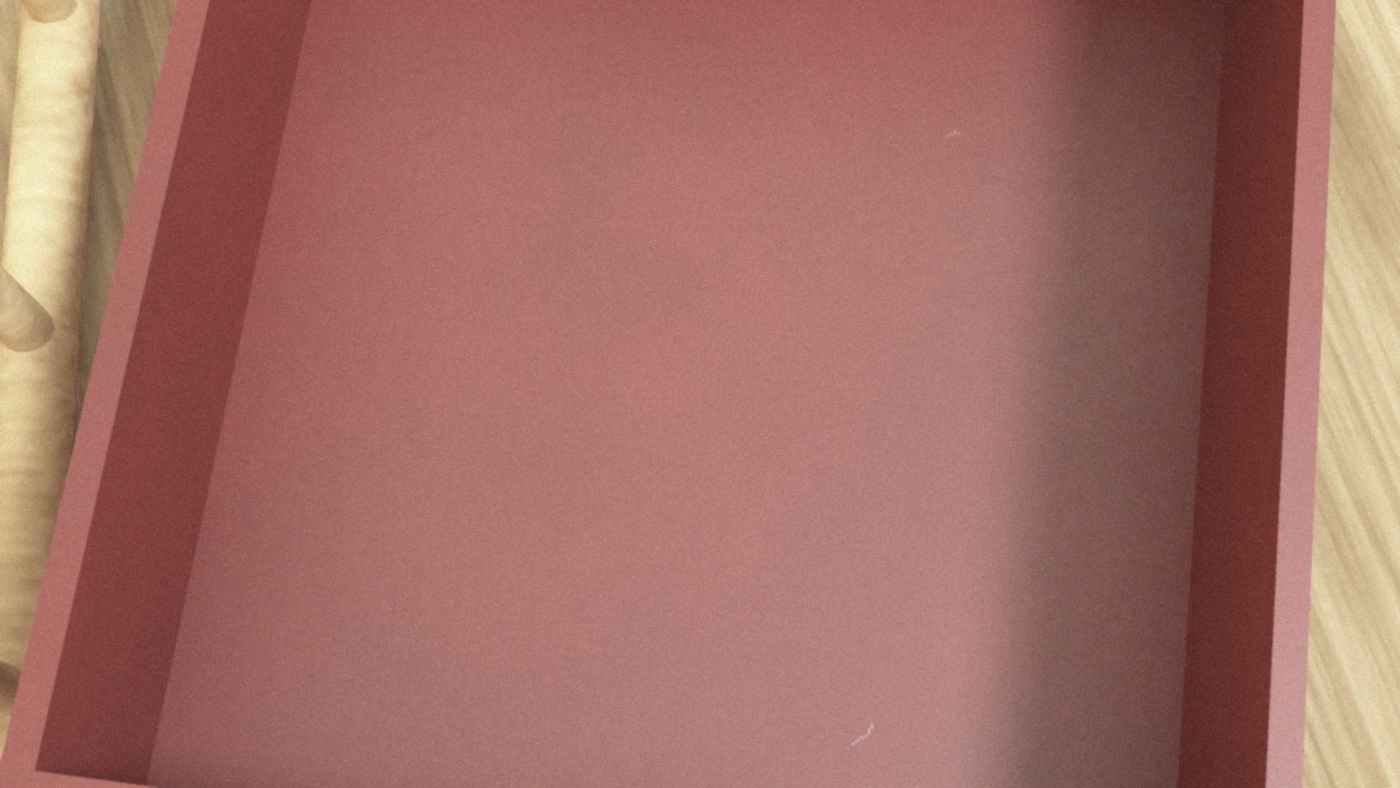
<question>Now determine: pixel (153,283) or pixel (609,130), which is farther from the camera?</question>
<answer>pixel (609,130)</answer>
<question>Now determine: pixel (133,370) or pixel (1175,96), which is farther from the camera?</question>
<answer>pixel (1175,96)</answer>
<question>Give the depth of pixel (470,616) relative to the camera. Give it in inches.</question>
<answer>10.4</answer>
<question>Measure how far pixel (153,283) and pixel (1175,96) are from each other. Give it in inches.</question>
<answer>5.9</answer>
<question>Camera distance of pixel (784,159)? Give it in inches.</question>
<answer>11.2</answer>
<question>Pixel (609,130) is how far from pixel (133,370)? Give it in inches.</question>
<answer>3.3</answer>
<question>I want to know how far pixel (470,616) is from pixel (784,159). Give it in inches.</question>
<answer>3.2</answer>
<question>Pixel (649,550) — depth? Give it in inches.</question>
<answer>10.5</answer>
